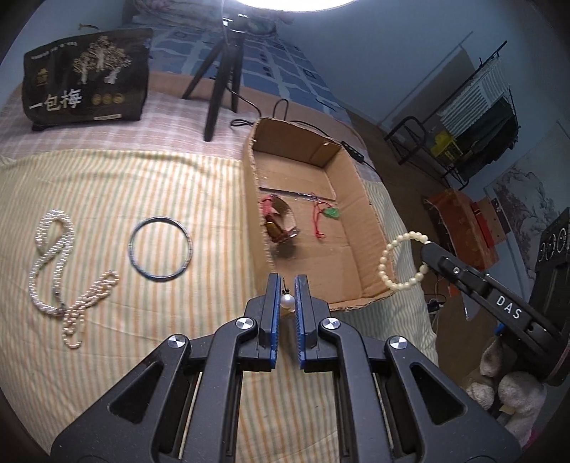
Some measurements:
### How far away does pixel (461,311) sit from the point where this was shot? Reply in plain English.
Measured from the camera, pixel (461,311) is 1130 mm away.

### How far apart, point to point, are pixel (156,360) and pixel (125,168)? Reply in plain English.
Going straight from pixel (156,360) to pixel (125,168) covers 252 mm.

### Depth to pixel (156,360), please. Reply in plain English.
The scene depth at pixel (156,360) is 49 mm.

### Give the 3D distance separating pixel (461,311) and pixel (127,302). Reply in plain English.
The real-world distance between pixel (461,311) and pixel (127,302) is approximately 1827 mm.

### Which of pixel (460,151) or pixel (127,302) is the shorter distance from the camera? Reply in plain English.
Between pixel (460,151) and pixel (127,302), the lens is nearest to pixel (127,302).

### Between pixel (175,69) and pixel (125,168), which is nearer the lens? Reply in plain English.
Looking at pixel (125,168) and pixel (175,69), the camera sits closer to pixel (125,168).

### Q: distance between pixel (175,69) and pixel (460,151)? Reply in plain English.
A straight line from pixel (175,69) to pixel (460,151) would be 2435 mm long.

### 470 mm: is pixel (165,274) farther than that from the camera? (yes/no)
no

